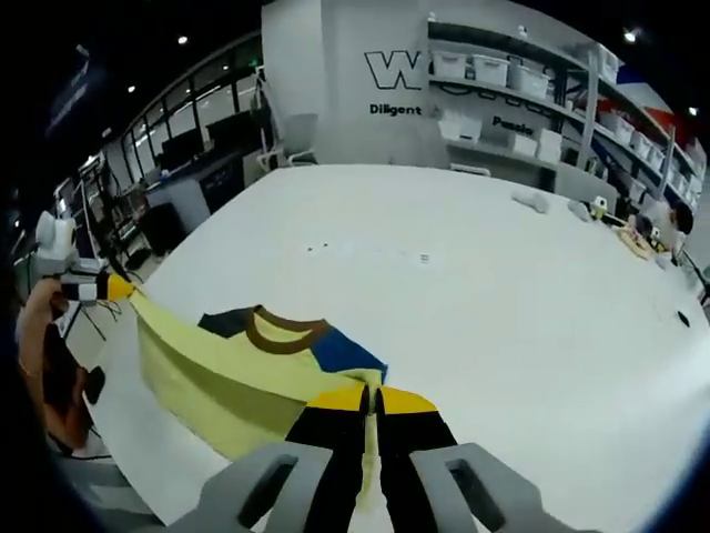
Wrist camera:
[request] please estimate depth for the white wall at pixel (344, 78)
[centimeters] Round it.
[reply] 176 centimeters.
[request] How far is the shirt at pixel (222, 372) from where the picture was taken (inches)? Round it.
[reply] 5 inches.
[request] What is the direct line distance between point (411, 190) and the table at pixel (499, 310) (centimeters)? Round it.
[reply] 47 centimeters.
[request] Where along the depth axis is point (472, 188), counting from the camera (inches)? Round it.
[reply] 27 inches.
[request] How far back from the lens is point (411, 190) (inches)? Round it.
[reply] 26 inches.
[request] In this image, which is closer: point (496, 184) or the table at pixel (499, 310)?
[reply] The table at pixel (499, 310).
